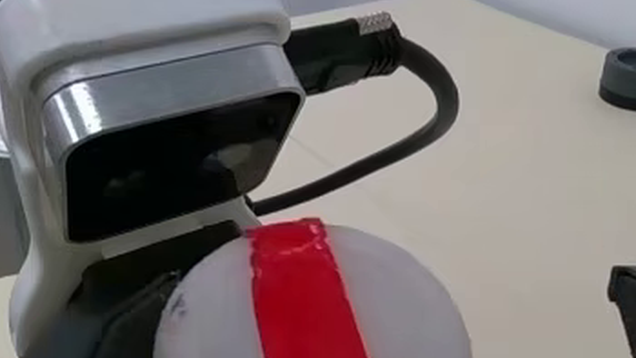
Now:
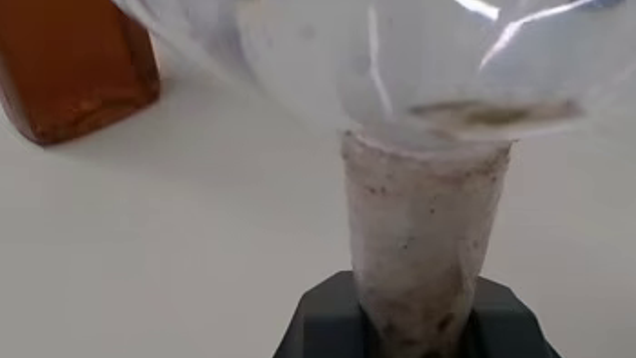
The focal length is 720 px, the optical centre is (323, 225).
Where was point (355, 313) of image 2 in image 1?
on the gripper
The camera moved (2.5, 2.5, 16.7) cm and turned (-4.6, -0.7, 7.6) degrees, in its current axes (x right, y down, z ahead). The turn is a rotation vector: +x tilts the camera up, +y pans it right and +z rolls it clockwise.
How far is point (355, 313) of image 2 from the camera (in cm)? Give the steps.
Same point in image 1: it moves with the camera, so can't triangulate
Estimated depth ≈ 7.6 cm
